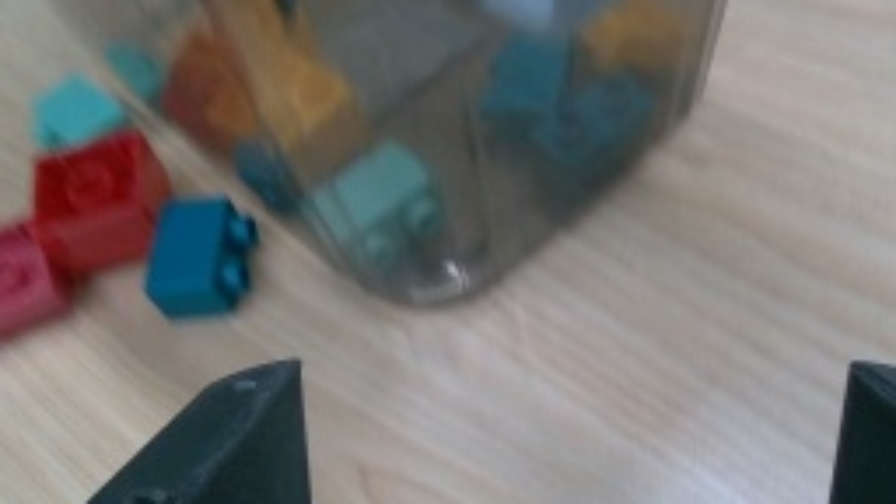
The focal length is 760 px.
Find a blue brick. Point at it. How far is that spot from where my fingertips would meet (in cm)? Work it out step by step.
Where the fingertips would meet: pixel (569, 404), depth ≈ 11.2 cm
Blue brick: pixel (204, 232), depth ≈ 20.7 cm
Ahead = object depth - fingertip depth = 20.7 - 11.2 = 9.5 cm
Right of the fingertips ≈ -9.2 cm
Down from the fingertips ≈ -4.1 cm
Straight-line distance = √(ahead² + right² + down²) = √(9.5² + (-9.2)² + (-4.1)²) = 13.8 cm
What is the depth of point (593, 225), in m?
0.213
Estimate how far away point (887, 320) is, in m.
0.188
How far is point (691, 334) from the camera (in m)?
0.193
